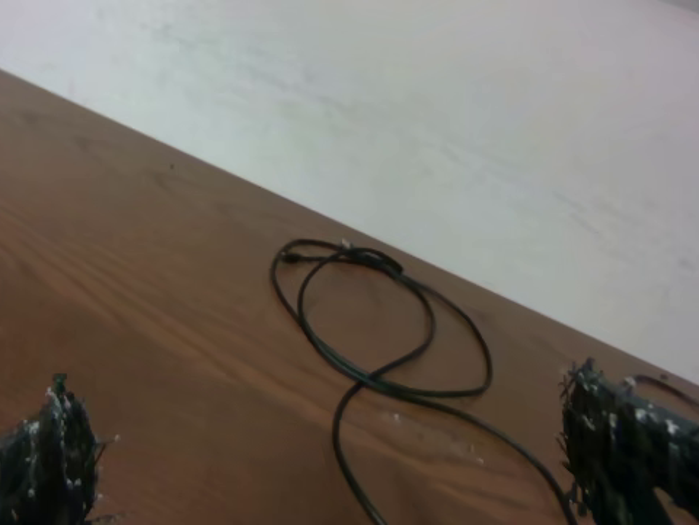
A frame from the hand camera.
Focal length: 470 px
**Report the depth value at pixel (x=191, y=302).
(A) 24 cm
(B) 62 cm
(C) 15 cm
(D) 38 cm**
(D) 38 cm

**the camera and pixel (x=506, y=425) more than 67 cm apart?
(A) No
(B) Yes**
(A) No

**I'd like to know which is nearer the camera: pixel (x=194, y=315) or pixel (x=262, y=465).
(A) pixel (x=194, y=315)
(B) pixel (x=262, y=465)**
(B) pixel (x=262, y=465)

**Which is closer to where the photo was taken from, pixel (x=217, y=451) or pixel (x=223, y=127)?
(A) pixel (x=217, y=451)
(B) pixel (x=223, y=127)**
(A) pixel (x=217, y=451)

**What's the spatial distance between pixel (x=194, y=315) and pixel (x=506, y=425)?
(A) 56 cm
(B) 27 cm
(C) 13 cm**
(B) 27 cm

